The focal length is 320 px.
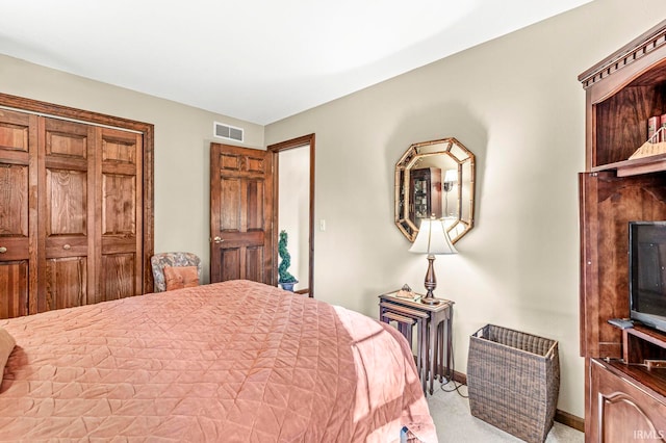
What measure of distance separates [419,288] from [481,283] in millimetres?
533

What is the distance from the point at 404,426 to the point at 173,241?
3157mm

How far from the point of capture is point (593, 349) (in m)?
1.51

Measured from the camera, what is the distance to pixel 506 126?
227 cm

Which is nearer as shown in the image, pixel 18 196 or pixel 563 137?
pixel 563 137

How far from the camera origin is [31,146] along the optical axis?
279cm

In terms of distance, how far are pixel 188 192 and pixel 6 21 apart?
1979 millimetres

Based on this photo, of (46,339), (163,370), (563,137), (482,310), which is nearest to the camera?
(163,370)

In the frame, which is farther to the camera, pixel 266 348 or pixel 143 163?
pixel 143 163

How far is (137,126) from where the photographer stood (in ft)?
11.2

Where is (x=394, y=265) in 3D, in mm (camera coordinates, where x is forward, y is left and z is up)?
(2965, -577, -412)

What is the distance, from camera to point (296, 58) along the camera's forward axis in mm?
2686

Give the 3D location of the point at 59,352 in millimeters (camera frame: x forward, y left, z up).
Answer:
(1308, 1122, -537)

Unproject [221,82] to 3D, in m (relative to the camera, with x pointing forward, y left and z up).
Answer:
(3.16, 1.11, 1.38)

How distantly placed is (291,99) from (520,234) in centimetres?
267

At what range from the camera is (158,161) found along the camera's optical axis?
355 centimetres

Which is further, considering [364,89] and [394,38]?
[364,89]

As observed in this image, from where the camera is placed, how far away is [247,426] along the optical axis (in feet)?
3.06

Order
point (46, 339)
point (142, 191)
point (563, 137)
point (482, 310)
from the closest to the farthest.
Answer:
point (46, 339), point (563, 137), point (482, 310), point (142, 191)

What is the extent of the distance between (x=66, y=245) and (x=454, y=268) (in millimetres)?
3503

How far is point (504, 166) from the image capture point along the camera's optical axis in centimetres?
228

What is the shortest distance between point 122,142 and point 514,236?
12.3 feet

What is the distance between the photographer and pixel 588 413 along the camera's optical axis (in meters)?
1.50
